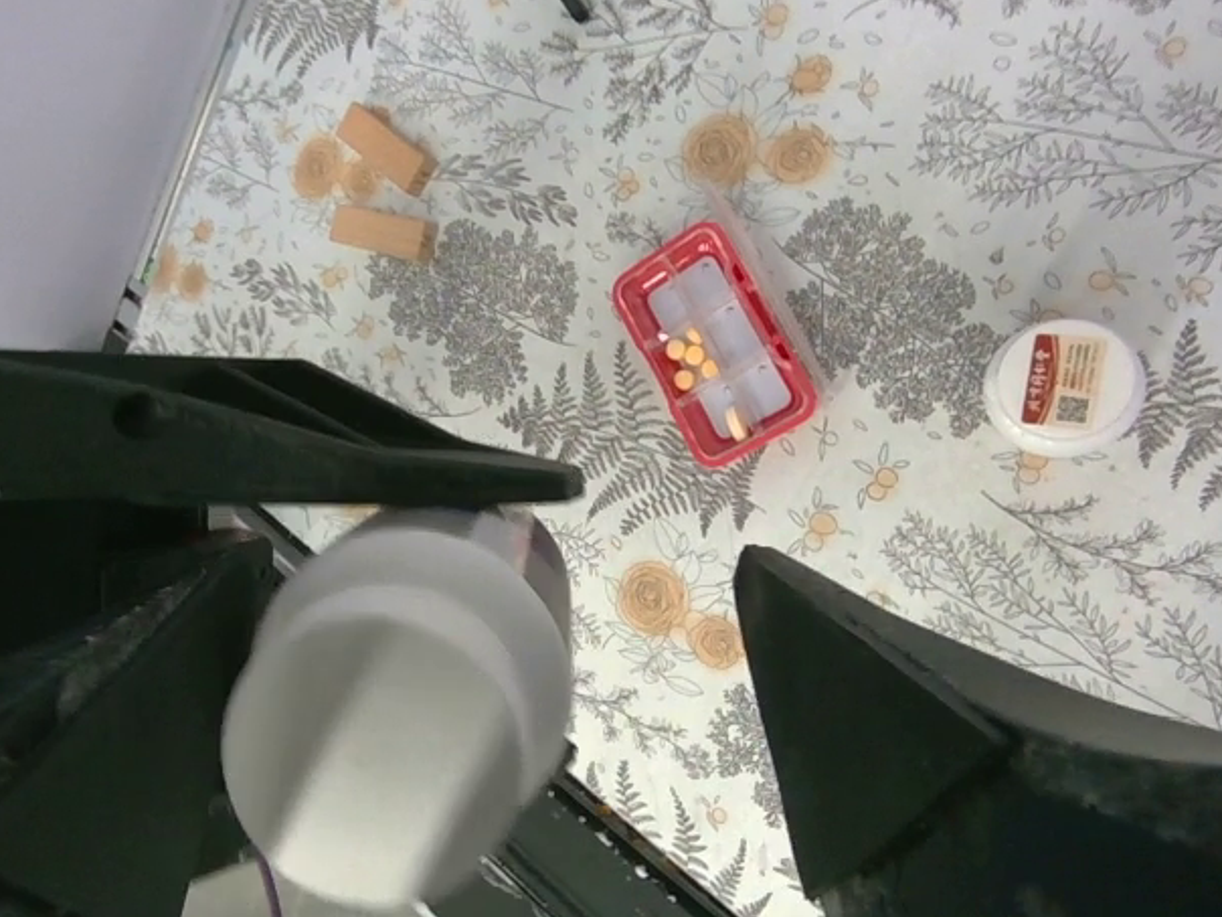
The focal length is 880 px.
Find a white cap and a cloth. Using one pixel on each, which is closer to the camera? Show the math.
White cap: at (403, 691), depth ≈ 11.0 cm
Cloth: at (1010, 144), depth ≈ 38.8 cm
Depths: 11.0 < 38.8
Closer to the camera: white cap
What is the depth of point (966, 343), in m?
0.397
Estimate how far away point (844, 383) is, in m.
0.423
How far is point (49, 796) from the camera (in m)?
0.084
